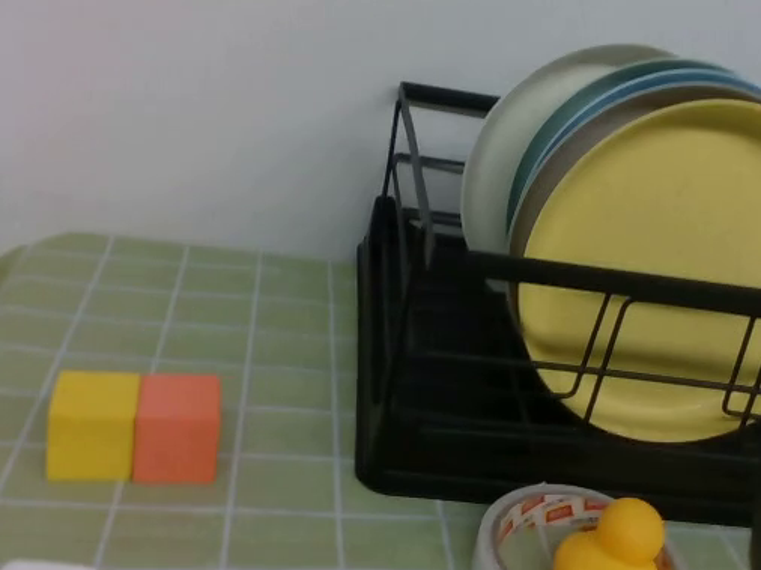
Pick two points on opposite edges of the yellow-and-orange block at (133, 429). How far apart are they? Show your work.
Physical size ≈ 4.9 cm
Endpoints: (132, 478), (135, 374)
Size in pixels = √((135 − 132)² + (478 − 374)²) = 104 px
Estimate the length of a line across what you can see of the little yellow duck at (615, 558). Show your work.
Physical size ≈ 4.5 cm
Endpoints: (554, 558), (654, 558)
Size in pixels = 654 − 554 = 100 px
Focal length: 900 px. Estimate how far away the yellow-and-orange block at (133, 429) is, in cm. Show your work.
Distance = focal length × physical size / size in pixels = 900 × 4.9 / 104 = 42.4 cm
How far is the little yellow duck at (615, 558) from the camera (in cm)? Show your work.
Distance = focal length × physical size / size in pixels = 900 × 4.5 / 100 = 40.5 cm
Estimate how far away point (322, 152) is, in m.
0.665
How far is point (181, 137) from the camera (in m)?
0.645
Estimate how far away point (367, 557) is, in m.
0.413
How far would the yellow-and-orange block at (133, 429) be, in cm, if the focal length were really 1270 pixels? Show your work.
Distance = focal length × physical size / size in pixels = 1270 × 4.9 / 104 = 59.8 cm
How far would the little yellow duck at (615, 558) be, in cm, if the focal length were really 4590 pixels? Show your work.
Distance = focal length × physical size / size in pixels = 4590 × 4.5 / 100 = 206.6 cm
